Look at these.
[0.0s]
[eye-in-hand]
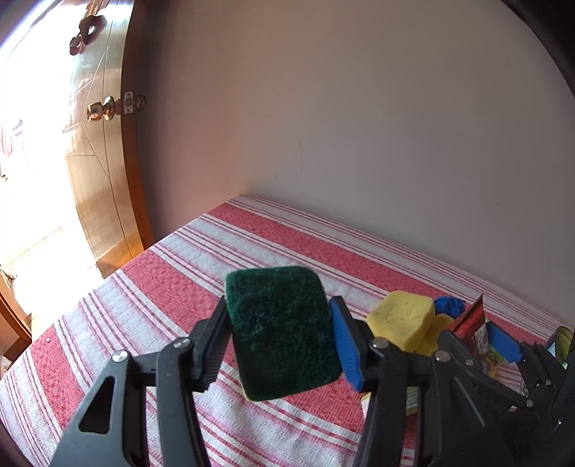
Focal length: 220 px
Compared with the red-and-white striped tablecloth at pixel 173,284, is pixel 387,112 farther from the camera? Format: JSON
{"answer": true}
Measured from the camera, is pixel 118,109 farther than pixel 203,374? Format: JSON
{"answer": true}
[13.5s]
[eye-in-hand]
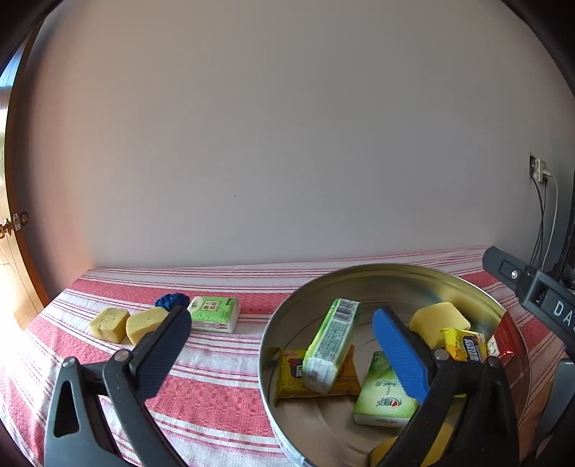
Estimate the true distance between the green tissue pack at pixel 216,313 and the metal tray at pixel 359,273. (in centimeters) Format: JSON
{"answer_cm": 18.2}
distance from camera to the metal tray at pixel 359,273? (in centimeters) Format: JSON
{"answer_cm": 25.4}
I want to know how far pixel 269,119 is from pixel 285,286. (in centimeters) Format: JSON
{"answer_cm": 27.8}
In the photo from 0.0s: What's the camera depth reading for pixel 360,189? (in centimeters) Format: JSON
{"answer_cm": 34.4}
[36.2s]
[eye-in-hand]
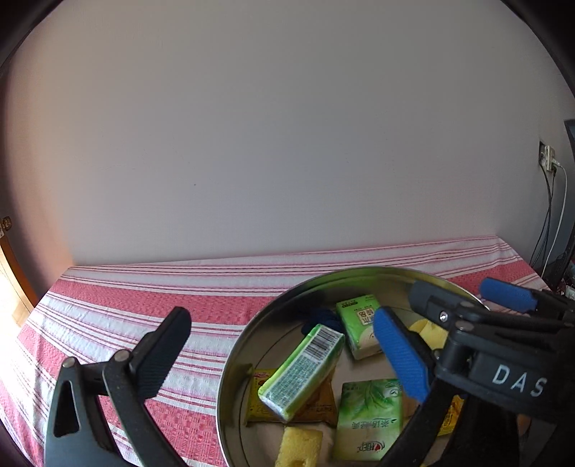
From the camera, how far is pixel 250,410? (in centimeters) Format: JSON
{"answer_cm": 16.2}
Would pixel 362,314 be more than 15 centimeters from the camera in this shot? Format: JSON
{"answer": true}
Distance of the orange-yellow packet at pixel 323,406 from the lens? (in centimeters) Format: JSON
{"answer_cm": 15.7}
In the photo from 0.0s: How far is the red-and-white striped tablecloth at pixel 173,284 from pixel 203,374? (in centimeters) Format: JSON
{"answer_cm": 18.1}
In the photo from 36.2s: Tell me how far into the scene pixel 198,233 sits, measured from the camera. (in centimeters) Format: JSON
{"answer_cm": 34.9}
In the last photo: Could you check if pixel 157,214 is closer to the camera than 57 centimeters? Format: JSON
{"answer": true}
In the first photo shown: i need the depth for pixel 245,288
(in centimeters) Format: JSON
{"answer_cm": 10.5}
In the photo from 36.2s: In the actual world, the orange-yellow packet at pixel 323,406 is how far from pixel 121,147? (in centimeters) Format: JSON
{"answer_cm": 44.5}
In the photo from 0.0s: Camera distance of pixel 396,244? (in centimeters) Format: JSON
{"answer_cm": 34.3}
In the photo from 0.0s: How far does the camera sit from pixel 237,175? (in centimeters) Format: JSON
{"answer_cm": 44.3}
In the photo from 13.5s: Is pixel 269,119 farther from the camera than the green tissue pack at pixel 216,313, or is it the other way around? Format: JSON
{"answer": "pixel 269,119"}
